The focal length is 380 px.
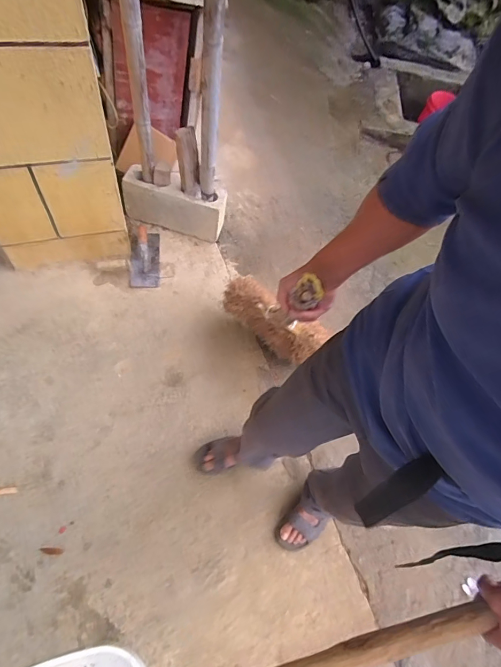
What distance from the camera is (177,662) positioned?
95.2cm

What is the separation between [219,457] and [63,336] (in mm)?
710

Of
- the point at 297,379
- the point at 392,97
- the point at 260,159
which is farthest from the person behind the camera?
the point at 392,97

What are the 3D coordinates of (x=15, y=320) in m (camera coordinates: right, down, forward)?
(-0.838, -0.047, 1.353)

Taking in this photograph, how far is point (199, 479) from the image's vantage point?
117.4cm

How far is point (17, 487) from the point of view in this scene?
1.093 m

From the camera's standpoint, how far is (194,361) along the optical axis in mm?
1346

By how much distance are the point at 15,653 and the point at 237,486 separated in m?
0.679

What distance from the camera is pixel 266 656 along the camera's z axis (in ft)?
3.237

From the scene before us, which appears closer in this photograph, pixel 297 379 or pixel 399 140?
pixel 297 379

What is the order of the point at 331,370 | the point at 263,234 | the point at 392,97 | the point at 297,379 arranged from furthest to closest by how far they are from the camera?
1. the point at 392,97
2. the point at 263,234
3. the point at 297,379
4. the point at 331,370

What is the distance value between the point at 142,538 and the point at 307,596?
0.498 m

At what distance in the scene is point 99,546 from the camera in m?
1.051

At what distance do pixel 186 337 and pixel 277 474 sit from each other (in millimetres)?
566

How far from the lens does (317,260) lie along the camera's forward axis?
2.013 feet

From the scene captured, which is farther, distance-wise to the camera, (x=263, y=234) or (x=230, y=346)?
(x=263, y=234)

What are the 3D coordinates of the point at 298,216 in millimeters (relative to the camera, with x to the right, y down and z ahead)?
(230, -562, 1867)

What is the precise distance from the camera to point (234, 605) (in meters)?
1.030

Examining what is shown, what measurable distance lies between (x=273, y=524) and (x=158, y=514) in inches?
13.60

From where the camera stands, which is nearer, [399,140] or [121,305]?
[121,305]

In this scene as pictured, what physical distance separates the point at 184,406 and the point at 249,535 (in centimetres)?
44.6

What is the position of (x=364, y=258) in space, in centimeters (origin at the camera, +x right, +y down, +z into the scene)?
(16.5, -10.8, 56.1)

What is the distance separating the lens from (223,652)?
38.49 inches
